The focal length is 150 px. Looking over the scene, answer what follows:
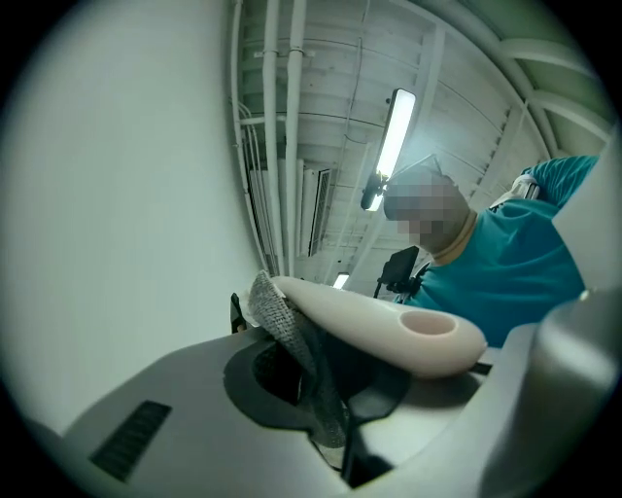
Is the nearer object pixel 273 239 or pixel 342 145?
pixel 342 145

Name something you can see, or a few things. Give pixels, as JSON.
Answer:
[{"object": "cloth", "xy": [293, 336]}, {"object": "handle", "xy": [379, 326]}]

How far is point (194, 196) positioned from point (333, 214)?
1.547 meters

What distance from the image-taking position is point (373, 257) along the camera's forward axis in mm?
2549

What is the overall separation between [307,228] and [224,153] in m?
1.165

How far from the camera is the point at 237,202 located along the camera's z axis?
1.225 metres

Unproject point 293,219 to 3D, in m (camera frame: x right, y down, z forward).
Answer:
(-0.172, -0.308, 1.504)

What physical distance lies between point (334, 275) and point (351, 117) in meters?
2.527

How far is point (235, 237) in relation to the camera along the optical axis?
125.0 cm

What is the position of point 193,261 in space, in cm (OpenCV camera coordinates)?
(-65.9, 7.0, 71.0)

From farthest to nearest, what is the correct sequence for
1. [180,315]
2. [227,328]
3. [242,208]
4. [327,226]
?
[327,226], [242,208], [227,328], [180,315]

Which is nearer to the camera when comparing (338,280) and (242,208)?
(242,208)

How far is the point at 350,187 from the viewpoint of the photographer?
159.4cm

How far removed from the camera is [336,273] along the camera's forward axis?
285.2 cm

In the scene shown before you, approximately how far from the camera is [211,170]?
0.771 meters

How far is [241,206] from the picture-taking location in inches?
51.77

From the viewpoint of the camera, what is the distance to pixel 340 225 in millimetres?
2009

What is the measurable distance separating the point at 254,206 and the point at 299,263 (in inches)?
55.67
